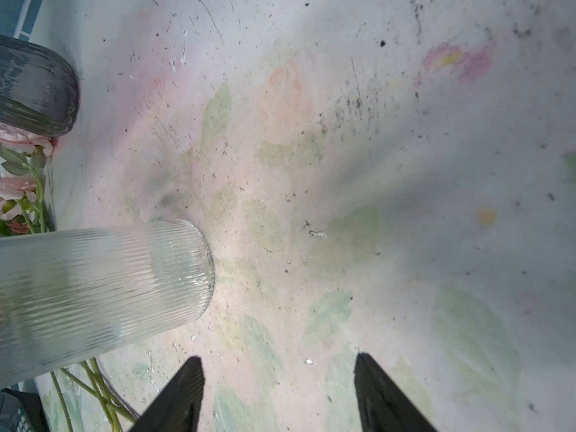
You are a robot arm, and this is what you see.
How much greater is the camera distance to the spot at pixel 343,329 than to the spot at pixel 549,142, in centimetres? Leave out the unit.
4.0
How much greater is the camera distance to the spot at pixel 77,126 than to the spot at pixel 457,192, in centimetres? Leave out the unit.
19.7
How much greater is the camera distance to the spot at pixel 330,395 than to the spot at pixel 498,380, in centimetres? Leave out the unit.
3.7
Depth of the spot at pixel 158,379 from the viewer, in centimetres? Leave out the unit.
24.0
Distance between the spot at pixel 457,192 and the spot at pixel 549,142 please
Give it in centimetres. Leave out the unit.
3.5
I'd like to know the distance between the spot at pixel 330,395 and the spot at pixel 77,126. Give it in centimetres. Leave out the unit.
41.8
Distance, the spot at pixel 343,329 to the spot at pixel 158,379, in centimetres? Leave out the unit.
21.1
